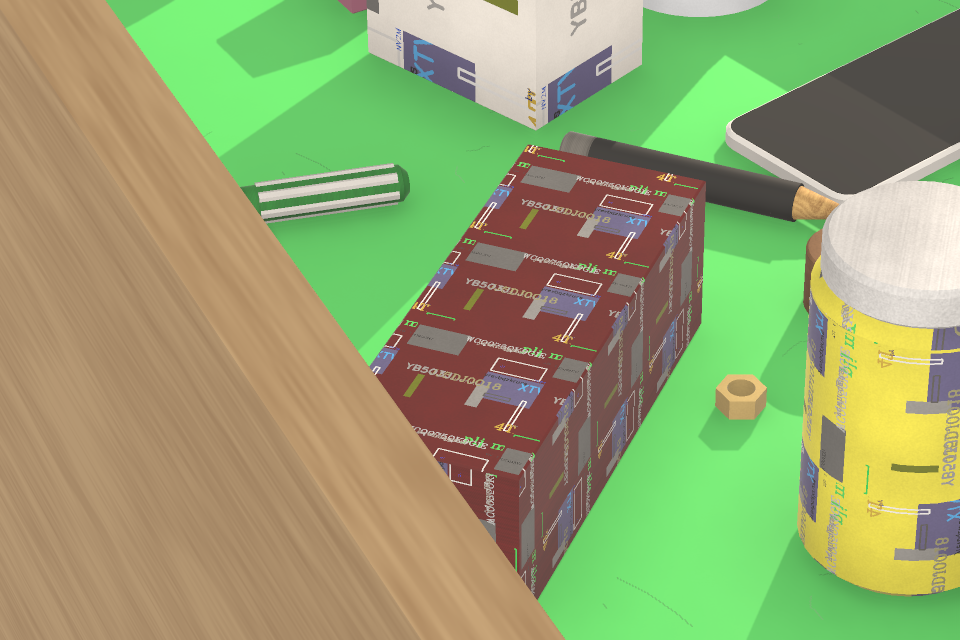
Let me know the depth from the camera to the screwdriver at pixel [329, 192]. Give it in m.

1.32

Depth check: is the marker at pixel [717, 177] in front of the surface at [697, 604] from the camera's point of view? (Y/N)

N

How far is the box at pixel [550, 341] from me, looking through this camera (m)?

1.15

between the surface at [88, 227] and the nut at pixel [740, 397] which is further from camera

nut at pixel [740, 397]

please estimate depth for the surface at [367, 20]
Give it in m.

1.42

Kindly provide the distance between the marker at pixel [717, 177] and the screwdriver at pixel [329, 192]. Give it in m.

0.15

